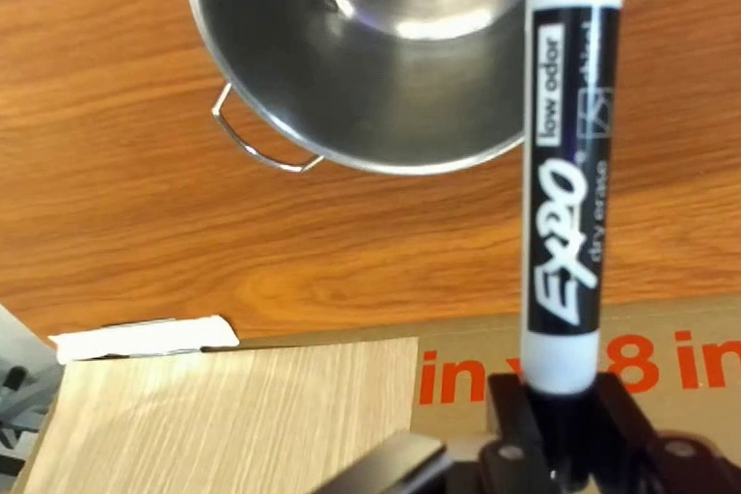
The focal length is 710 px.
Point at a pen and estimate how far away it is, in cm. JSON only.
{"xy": [583, 77], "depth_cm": 12.5}
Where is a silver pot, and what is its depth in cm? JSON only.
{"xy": [377, 72], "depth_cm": 23.1}
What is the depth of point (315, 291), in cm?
36.1
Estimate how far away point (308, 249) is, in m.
0.337
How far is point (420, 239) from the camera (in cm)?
32.6
